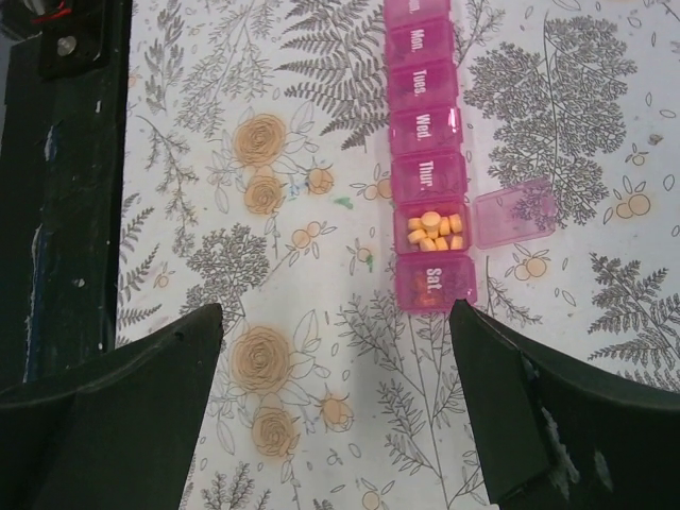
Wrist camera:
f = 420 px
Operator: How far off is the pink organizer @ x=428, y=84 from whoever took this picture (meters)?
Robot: approximately 0.234 meters
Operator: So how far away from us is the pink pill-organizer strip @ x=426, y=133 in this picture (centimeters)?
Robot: approximately 22.7 centimeters
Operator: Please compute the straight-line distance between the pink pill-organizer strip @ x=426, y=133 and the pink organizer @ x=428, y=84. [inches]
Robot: approximately 1.2 inches
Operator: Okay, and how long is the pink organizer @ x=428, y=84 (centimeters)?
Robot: approximately 3.8 centimeters
